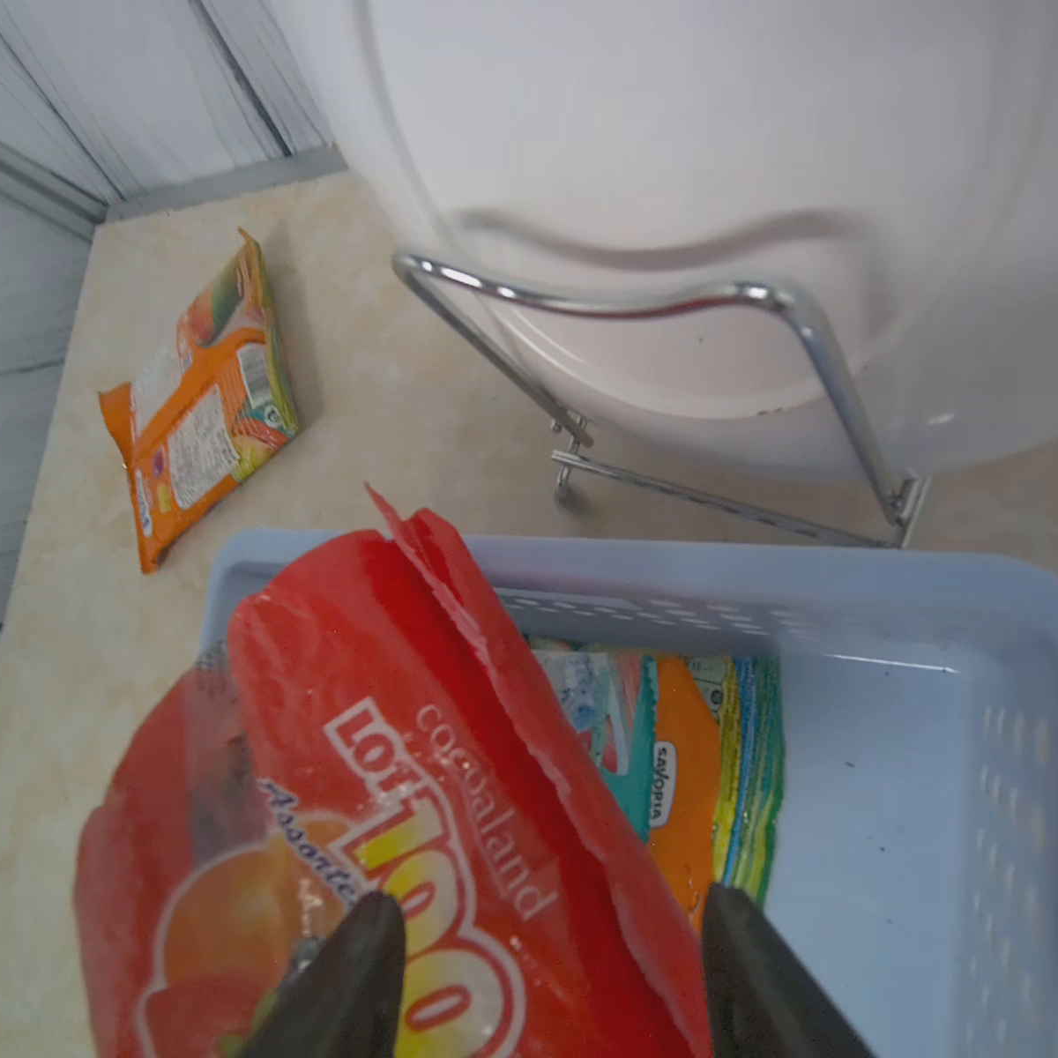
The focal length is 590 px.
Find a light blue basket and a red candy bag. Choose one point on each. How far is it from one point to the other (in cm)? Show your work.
Light blue basket: at (939, 901), depth ~ 16.5 cm
Red candy bag: at (428, 777), depth ~ 11.6 cm
Difference across the image ~ 14.1 cm
Depth difference = 16.5 - 11.6 = 4.9 cm
Total distance = sqrt(difference across the image**2 + depth difference**2) = sqrt(14.1**2 + 4.9**2) = 14.9 cm
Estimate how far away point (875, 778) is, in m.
0.18
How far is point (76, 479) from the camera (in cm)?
46.8
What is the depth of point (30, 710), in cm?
45.6
